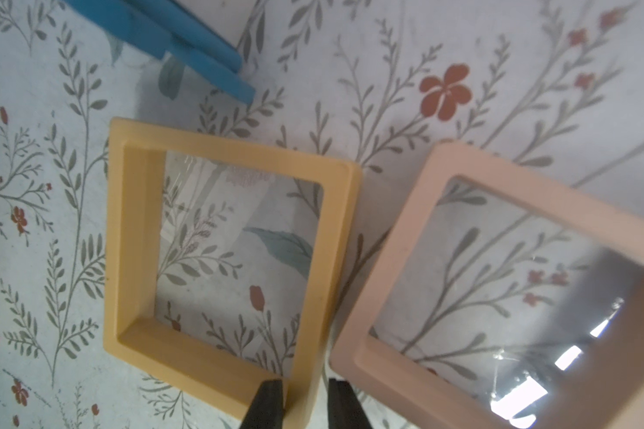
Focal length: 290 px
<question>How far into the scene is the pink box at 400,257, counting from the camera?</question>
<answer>0.078 m</answer>
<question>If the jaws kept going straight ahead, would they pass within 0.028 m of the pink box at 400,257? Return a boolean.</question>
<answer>False</answer>
